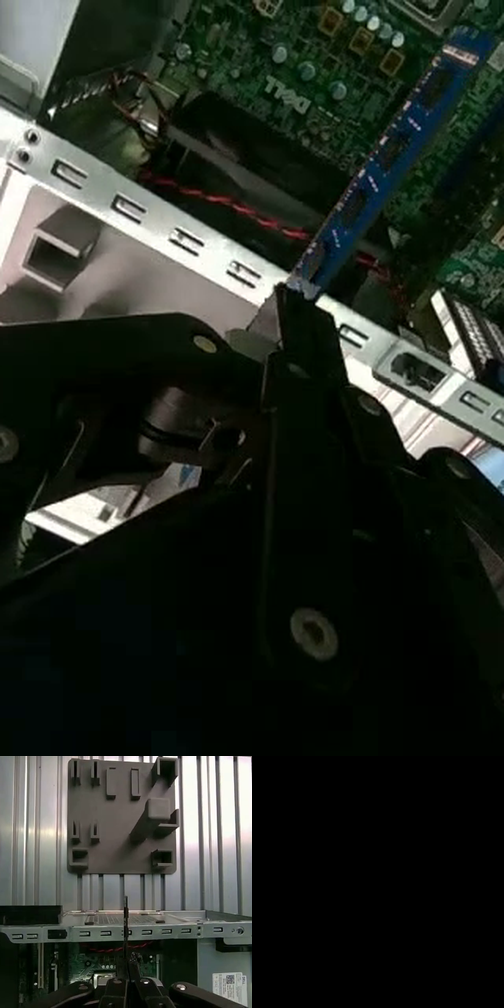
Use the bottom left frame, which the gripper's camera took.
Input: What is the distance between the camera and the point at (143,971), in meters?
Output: Around 0.379 m.
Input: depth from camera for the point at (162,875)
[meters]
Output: Around 0.408 m.
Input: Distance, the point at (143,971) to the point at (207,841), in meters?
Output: Around 0.279 m.
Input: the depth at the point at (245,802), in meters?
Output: Around 0.438 m.
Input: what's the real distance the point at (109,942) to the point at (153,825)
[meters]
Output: Around 0.166 m.
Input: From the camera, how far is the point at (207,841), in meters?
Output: Around 0.421 m.
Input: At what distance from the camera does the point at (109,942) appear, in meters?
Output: Around 0.231 m.
